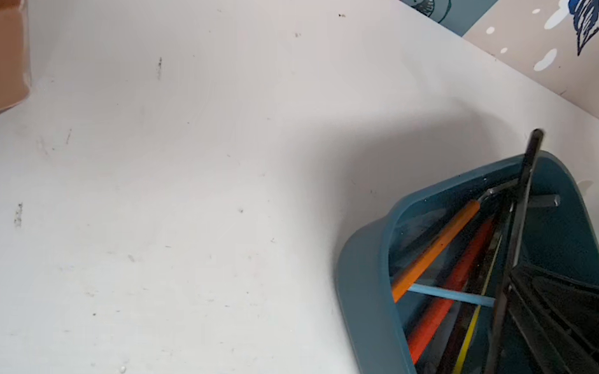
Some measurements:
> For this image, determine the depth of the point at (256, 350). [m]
approximately 0.259 m
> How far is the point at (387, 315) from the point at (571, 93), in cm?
approximately 46.6 cm
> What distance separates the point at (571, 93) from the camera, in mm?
approximately 558 mm
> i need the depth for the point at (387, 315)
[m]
approximately 0.239 m
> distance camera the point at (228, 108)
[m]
approximately 0.295 m
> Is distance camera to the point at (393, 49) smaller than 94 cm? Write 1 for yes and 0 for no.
1
